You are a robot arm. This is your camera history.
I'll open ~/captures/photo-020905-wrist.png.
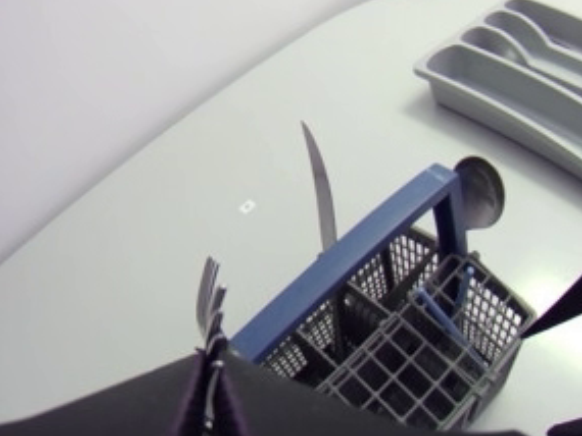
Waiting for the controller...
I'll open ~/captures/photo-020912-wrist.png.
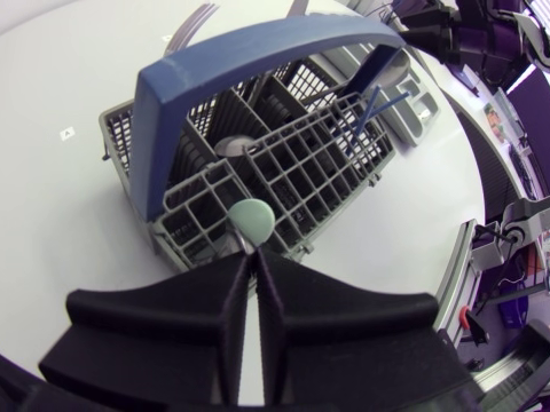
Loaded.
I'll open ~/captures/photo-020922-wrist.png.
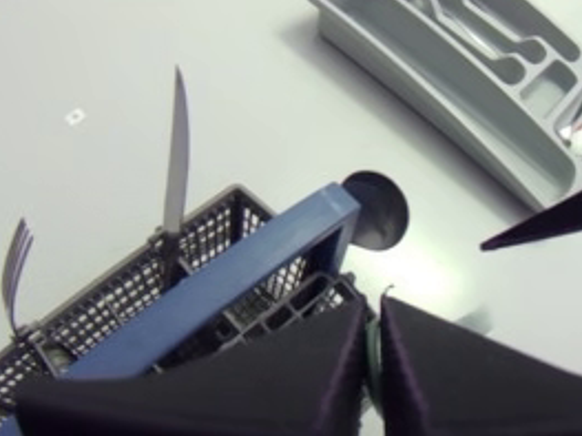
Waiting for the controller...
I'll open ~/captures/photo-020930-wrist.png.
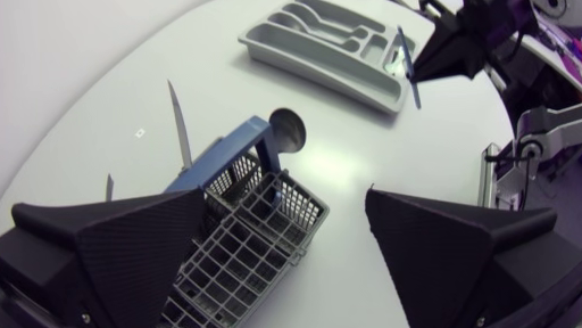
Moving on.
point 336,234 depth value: 35.7 centimeters
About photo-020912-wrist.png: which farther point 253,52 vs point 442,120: point 442,120
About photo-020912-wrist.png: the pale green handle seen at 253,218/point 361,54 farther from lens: point 361,54
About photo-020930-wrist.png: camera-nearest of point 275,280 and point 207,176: point 207,176
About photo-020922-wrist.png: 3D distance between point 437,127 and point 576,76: 21.7 centimeters
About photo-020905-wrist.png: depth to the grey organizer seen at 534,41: 58.2 centimeters
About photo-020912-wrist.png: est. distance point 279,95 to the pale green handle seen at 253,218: 14.4 centimeters
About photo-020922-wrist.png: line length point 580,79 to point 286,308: 49.9 centimeters
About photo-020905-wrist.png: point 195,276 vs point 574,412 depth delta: 21.0 centimeters
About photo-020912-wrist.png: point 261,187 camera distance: 16.3 centimeters
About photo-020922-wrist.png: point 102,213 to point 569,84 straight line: 55.0 centimeters
